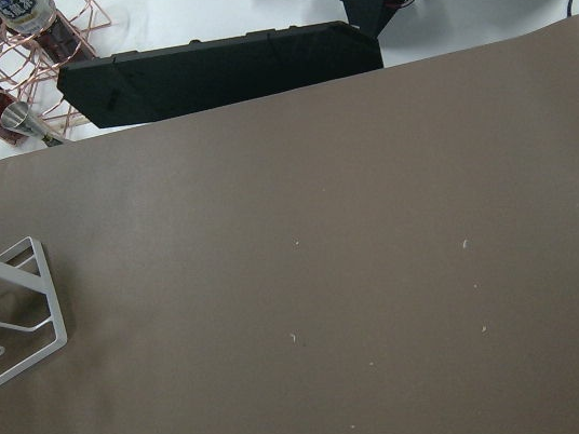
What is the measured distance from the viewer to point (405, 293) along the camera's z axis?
0.414m

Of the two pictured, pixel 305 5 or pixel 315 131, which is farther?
pixel 305 5

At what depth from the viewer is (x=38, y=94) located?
0.801 metres

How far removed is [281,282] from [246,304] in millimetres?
37

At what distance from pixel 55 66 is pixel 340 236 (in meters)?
0.550

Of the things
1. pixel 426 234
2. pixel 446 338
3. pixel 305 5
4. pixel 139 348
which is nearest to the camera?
pixel 446 338

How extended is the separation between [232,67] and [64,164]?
22.7 cm

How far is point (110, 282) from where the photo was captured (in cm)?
50.7

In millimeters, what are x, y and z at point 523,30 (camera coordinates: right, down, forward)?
(284, -227, 597)

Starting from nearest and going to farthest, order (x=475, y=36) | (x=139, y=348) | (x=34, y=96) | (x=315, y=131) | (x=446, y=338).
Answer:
1. (x=446, y=338)
2. (x=139, y=348)
3. (x=315, y=131)
4. (x=475, y=36)
5. (x=34, y=96)

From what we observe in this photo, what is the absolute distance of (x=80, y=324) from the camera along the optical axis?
49.9cm

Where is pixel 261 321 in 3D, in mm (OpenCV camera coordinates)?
(-24, 91, 443)

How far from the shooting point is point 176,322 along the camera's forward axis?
46.8 centimetres

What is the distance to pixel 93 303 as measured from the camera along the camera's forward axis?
1.653 feet

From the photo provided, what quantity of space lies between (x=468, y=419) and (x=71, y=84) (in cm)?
55.3

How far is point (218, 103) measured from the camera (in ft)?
1.998

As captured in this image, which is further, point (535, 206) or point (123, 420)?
point (123, 420)

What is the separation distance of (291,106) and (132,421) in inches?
13.16

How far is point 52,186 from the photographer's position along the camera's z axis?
0.583m

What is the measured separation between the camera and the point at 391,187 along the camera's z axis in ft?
1.491

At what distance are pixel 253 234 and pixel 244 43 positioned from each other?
0.200 meters

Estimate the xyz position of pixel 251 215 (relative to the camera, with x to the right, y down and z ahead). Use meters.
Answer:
(-0.037, -0.002, 0.488)

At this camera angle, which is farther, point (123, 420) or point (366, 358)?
point (123, 420)
